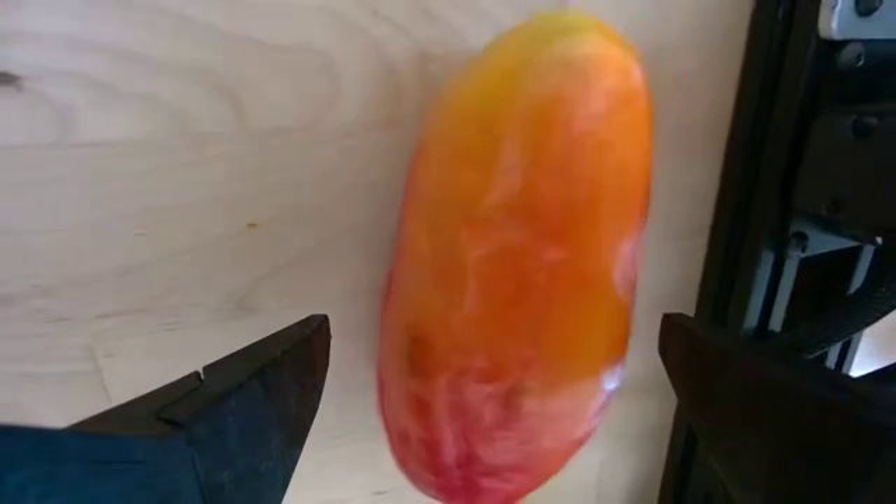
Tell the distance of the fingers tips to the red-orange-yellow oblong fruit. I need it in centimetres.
1.6 centimeters
